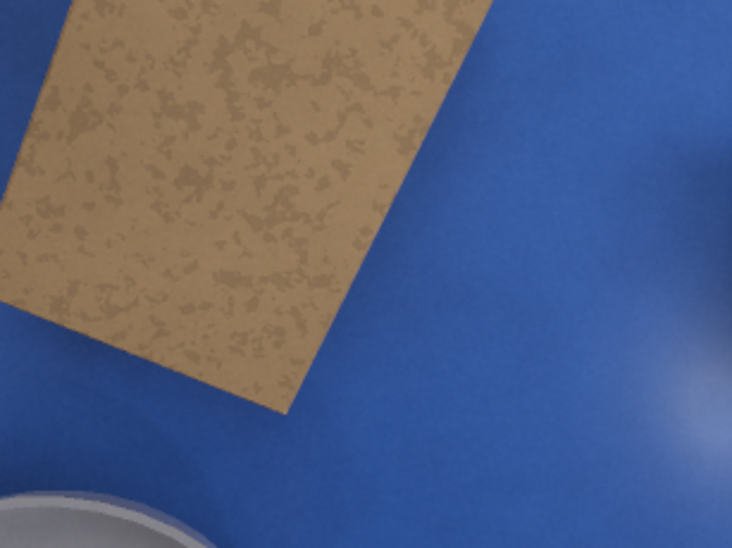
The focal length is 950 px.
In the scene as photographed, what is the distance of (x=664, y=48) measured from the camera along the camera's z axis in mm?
217

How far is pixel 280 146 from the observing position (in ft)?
0.642

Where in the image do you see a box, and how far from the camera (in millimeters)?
[227, 113], 193 millimeters

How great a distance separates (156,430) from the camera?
0.889 ft

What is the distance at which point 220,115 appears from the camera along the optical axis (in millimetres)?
193
